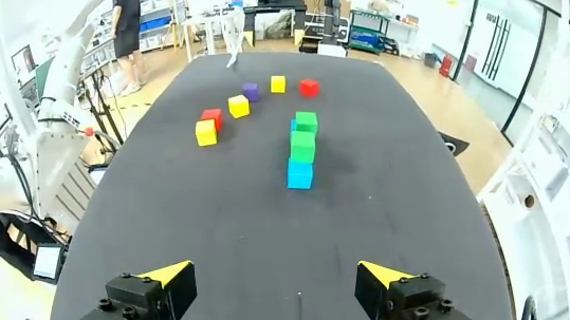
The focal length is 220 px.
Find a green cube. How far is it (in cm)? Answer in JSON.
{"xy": [301, 138], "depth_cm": 27.6}
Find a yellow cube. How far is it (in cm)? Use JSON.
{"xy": [205, 128], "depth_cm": 33.5}
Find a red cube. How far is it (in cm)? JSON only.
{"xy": [309, 86], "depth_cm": 44.6}
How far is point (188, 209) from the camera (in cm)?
27.5
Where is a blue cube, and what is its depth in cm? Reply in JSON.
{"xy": [299, 172], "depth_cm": 28.3}
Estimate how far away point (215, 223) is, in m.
0.264
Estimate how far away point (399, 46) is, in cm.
349.9
